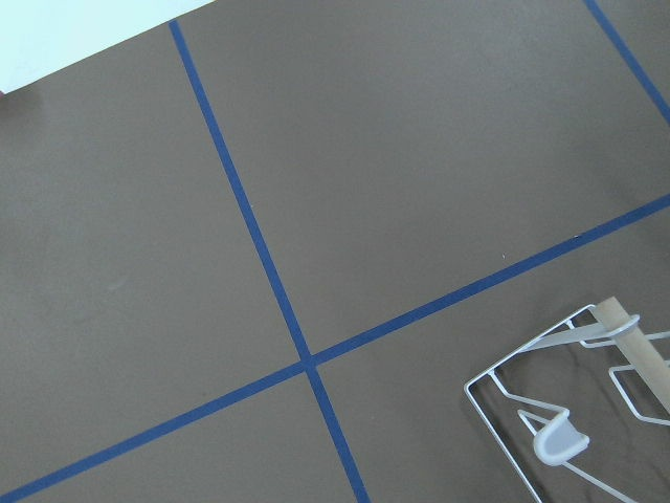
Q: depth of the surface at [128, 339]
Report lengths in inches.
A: 18.0 in.
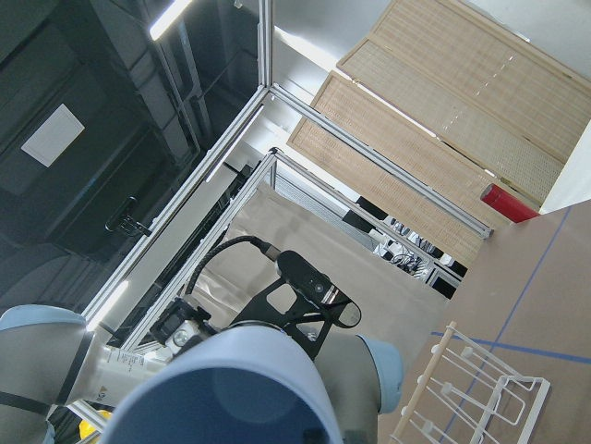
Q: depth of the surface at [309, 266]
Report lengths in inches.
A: 14.0 in.
